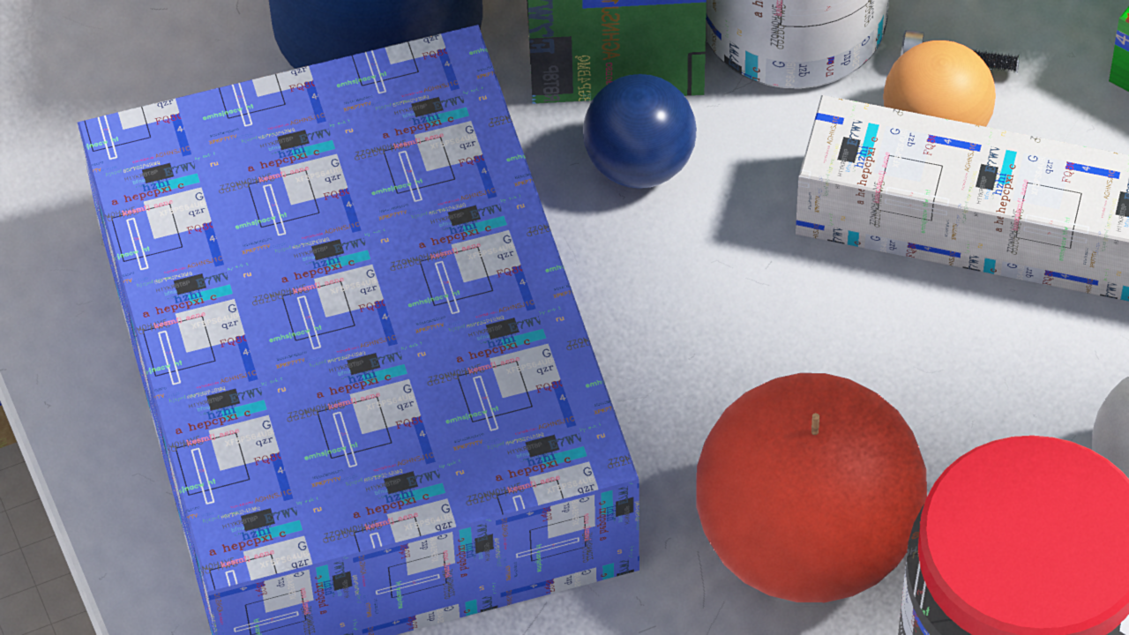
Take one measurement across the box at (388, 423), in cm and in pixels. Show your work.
Actual size ≈ 21.7 cm
Endpoints: (291, 70), (443, 622)
Size in pixels = √((443 - 291)² + (622 - 70)²) = 573 px
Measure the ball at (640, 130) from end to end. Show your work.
Actual size ≈ 4.3 cm
Endpoints: (600, 171), (679, 91)
Size in pixels = √((679 - 600)² + (171 - 91)²) = 112 px
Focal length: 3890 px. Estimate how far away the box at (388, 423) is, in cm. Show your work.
Distance from the camera = focal length × actual size / size in pixels = 3890 × 21.7 / 573 = 147.3 cm
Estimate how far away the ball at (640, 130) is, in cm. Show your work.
Distance from the camera = focal length × actual size / size in pixels = 3890 × 4.3 / 112 = 149.3 cm
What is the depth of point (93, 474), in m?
1.428
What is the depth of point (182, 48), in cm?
153.5
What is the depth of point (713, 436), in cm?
136.7
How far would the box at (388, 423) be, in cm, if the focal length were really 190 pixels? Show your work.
Distance from the camera = focal length × actual size / size in pixels = 190 × 21.7 / 573 = 7.2 cm
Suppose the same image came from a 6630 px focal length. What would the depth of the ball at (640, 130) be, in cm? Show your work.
Distance from the camera = focal length × actual size / size in pixels = 6630 × 4.3 / 112 = 254.5 cm
